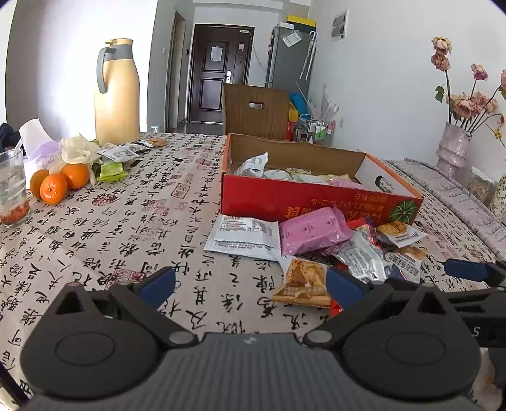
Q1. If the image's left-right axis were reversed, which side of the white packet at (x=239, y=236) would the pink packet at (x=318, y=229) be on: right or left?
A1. left

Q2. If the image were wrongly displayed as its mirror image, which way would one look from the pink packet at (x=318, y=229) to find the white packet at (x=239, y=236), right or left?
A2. right

